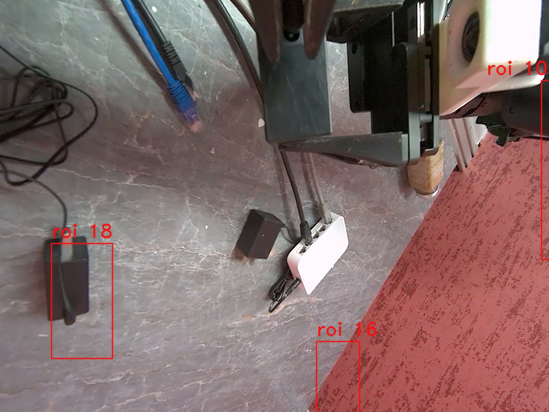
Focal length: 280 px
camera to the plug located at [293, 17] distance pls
approx. 8.1 centimetres
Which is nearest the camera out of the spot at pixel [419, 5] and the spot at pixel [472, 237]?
the spot at pixel [419, 5]
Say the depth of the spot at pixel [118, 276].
approx. 27.9 centimetres
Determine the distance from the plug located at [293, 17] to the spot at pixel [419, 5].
approx. 13.3 centimetres
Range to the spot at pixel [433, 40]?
approx. 16.1 centimetres
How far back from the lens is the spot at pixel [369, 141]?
approx. 17.0 centimetres
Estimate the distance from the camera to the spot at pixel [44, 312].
approx. 25.7 centimetres
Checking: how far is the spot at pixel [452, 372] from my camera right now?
approx. 56.0 centimetres
